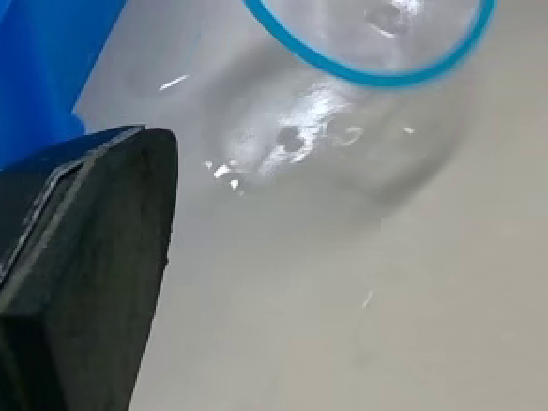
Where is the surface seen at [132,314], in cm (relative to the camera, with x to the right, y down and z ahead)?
(-1.5, 1.2, 8.4)

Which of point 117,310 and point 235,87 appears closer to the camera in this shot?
point 117,310

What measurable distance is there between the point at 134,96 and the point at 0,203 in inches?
6.66

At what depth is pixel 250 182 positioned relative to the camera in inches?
8.89

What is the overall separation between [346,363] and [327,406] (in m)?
0.013

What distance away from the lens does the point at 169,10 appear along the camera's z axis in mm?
252

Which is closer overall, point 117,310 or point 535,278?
point 117,310

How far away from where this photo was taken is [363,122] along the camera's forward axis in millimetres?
238

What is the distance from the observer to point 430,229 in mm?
223

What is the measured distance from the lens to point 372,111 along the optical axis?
24.0 centimetres

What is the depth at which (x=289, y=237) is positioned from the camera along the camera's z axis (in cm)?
21.9

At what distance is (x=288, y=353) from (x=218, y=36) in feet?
0.361

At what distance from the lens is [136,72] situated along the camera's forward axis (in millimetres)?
240

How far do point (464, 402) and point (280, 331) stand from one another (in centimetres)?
5.5

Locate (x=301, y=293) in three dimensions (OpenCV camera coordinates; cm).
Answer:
(0.8, 2.5, 21.1)

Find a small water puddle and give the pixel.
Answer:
(327, 130)

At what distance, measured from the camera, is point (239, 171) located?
0.227 meters

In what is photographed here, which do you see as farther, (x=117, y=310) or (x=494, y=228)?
(x=494, y=228)
